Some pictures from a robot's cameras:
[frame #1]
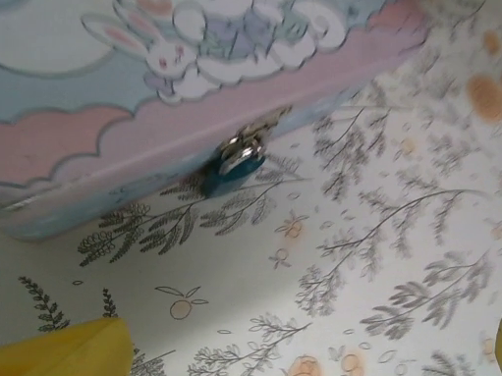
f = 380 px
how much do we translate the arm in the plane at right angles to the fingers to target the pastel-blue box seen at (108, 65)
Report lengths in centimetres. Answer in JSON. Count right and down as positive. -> {"right_cm": -5.3, "down_cm": -5.9}
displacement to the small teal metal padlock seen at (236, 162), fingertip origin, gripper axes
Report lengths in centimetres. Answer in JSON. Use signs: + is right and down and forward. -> {"right_cm": -2.9, "down_cm": -1.9, "forward_cm": 6.6}
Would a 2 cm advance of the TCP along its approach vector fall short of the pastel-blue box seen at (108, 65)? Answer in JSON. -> {"answer": true}
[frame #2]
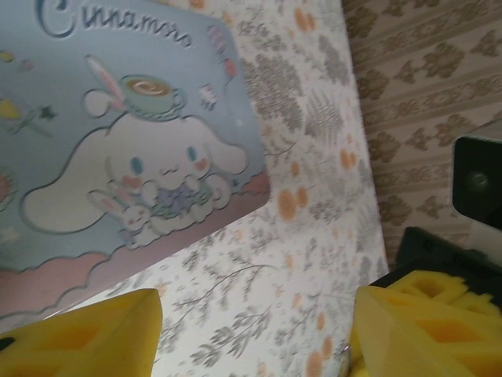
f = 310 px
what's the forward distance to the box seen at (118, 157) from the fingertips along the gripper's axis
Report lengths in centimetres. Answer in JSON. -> {"answer_cm": 5.8}
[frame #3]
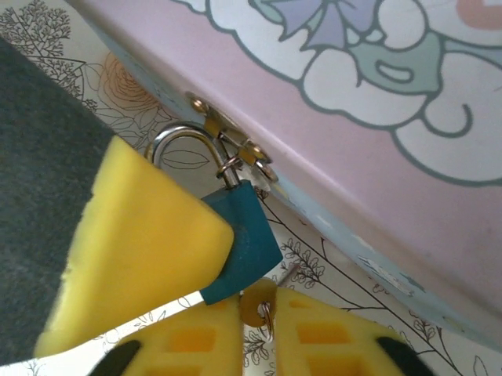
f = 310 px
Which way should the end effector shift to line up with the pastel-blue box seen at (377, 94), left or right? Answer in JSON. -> {"answer": "right"}
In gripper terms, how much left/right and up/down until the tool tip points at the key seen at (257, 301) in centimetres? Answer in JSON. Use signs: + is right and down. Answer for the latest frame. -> {"right_cm": 0.0, "down_cm": -0.6}
